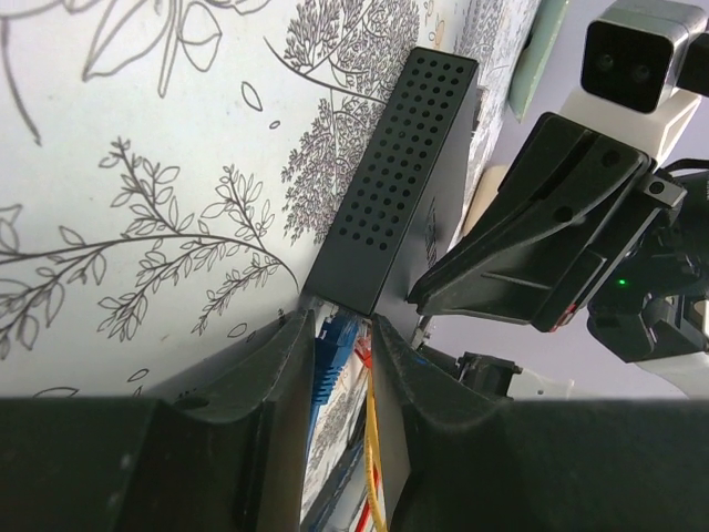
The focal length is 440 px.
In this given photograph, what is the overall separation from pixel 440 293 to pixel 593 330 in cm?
19.9

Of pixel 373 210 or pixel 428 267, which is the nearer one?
pixel 373 210

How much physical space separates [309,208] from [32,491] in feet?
0.344

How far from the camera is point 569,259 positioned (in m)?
0.220

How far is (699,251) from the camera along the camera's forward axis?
9.86 inches

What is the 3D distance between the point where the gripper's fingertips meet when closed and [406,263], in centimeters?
3.5

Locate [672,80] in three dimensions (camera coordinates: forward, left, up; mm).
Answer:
(200, -152, 88)

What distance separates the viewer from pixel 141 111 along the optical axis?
62 millimetres

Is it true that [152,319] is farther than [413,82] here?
No

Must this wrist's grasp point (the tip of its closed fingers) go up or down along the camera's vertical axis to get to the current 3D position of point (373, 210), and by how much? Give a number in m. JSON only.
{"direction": "up", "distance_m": 0.039}

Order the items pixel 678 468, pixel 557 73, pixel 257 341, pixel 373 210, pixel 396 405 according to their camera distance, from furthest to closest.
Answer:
pixel 557 73
pixel 373 210
pixel 257 341
pixel 396 405
pixel 678 468

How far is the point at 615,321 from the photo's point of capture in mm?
305

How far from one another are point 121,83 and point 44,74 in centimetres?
1.0

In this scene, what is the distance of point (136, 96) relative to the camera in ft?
0.200

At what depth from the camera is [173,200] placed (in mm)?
75

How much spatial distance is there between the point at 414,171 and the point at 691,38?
14.6 cm

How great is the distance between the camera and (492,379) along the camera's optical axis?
0.551 m

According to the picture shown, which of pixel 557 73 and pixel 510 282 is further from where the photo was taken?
pixel 557 73

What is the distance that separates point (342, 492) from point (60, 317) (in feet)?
1.601

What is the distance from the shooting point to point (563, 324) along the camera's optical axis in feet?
0.770

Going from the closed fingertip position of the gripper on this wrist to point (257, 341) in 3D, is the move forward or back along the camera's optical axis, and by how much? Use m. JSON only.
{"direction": "back", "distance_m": 0.021}

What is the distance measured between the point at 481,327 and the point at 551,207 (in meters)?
0.678

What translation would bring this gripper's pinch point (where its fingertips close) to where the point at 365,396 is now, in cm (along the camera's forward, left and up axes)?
(22.3, -1.8, -9.0)

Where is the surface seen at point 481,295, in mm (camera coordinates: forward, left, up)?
(219, -68, -13)

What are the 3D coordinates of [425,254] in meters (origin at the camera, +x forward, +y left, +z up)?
(0.199, -0.037, 0.007)

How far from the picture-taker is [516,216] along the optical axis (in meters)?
0.210

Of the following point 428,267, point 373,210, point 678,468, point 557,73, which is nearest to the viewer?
point 678,468
